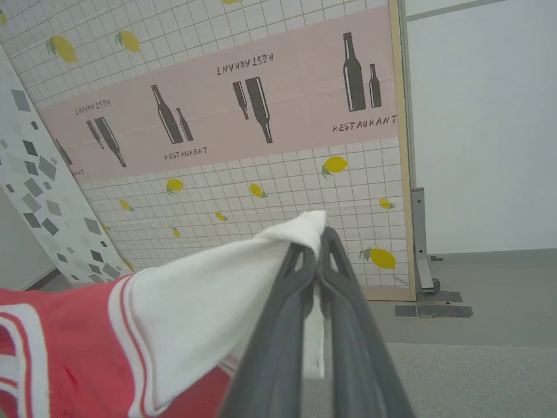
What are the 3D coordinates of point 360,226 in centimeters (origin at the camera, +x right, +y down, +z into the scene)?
(26.7, 5.7, 90.6)

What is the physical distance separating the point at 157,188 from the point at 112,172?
0.623ft

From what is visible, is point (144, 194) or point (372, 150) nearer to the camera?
point (372, 150)

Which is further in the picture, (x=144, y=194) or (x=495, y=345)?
(x=144, y=194)

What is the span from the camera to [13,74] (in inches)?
41.76

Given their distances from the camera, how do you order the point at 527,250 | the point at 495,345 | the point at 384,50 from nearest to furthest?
the point at 384,50 < the point at 495,345 < the point at 527,250

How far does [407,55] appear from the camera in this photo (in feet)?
2.389

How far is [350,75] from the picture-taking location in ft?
2.334

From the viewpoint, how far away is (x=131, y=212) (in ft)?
3.969

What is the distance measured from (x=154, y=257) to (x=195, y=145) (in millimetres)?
608

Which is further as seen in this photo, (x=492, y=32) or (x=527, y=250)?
(x=527, y=250)

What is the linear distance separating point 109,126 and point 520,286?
4.958 feet

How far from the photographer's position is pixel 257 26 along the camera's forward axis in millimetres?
730

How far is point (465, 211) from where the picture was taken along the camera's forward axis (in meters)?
0.949

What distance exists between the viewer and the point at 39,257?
188.5 cm

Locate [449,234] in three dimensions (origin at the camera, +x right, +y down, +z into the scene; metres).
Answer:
(0.639, 0.094, 1.008)

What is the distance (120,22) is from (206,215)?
2.072 feet

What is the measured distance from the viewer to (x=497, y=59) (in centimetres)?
72.3

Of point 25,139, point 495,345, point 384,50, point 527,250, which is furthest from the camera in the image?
point 25,139

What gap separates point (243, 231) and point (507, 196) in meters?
0.920

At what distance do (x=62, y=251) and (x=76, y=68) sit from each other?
3.151 feet

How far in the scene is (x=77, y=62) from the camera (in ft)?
3.113

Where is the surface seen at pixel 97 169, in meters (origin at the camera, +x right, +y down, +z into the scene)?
(-0.681, -0.151, 1.150)
